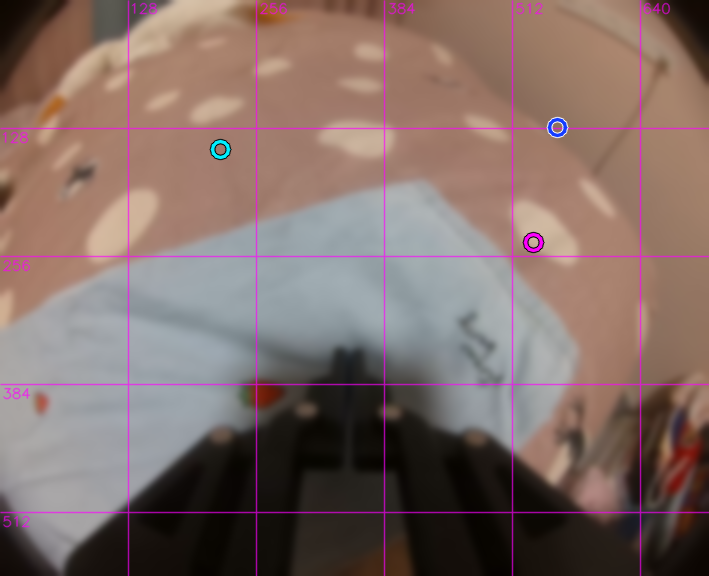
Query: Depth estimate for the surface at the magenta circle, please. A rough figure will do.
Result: 17 cm
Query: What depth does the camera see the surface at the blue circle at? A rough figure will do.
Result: 55 cm
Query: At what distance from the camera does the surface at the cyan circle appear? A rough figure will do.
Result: 19 cm
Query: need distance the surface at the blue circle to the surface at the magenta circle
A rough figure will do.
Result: 77 cm
